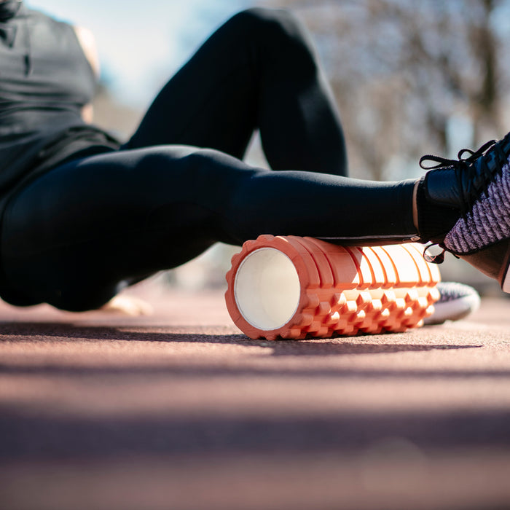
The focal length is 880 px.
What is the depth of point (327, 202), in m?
1.144
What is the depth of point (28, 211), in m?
1.317
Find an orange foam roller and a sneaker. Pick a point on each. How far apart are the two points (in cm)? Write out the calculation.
Orange foam roller: at (327, 288), depth ≈ 116.2 cm
Sneaker: at (453, 303), depth ≈ 147.9 cm
Gap across the image ≈ 24.0 cm
Depth gap = 147.9 − 116.2 = 31.7 cm
Distance = √(gap across the image² + depth gap²) = √(24.0² + 31.7²) = 39.8 cm
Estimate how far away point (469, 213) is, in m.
1.089
